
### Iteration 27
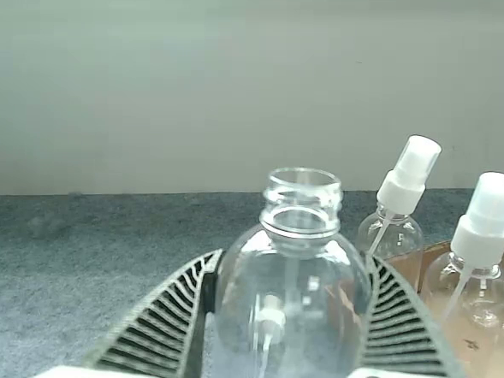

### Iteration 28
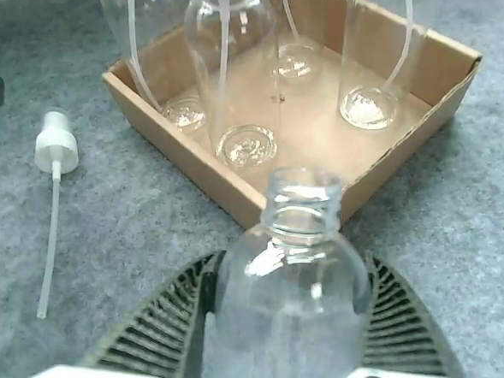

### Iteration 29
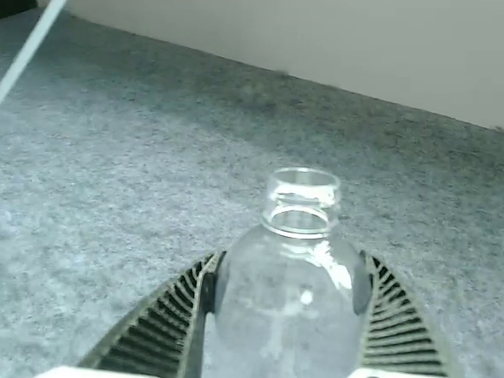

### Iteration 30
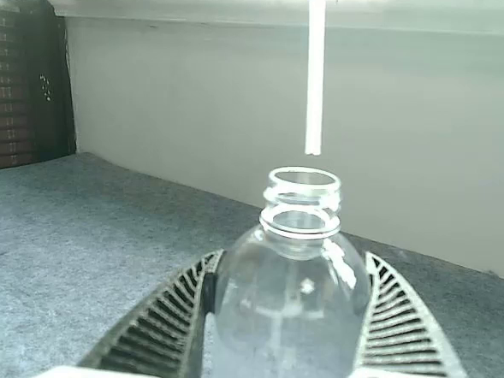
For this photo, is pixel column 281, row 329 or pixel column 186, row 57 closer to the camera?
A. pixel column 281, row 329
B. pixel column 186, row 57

A.

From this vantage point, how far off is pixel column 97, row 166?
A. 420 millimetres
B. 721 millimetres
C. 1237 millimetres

B.

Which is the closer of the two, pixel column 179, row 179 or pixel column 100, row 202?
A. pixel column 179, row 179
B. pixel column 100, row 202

B.

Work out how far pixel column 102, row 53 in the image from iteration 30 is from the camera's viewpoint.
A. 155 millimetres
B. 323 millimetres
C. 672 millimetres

C.

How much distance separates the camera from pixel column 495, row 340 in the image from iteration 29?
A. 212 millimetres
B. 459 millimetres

A.

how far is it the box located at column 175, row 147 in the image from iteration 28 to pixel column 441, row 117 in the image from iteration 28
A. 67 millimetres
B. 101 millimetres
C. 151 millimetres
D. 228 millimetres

C.

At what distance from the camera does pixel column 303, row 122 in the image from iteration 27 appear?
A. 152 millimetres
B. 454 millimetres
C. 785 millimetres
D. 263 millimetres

B.

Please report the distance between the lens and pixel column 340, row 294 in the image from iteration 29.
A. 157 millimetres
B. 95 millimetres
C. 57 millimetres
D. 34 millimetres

B.

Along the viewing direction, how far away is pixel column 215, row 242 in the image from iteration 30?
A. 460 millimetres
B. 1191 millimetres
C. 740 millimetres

A.

